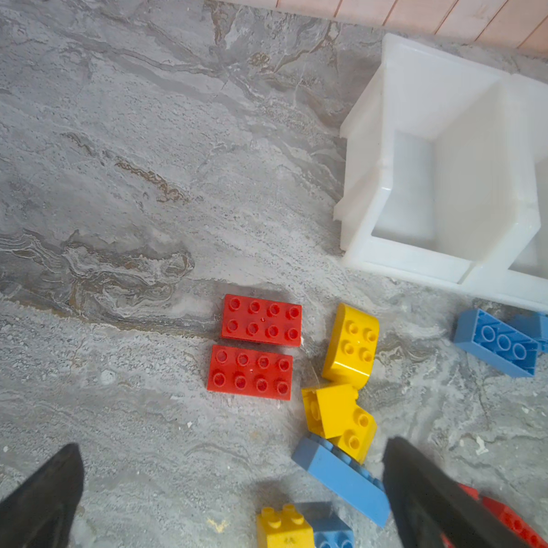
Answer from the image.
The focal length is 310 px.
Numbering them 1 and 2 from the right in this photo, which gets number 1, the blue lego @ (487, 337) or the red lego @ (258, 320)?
the blue lego
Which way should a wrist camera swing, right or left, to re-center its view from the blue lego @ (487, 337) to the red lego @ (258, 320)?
left
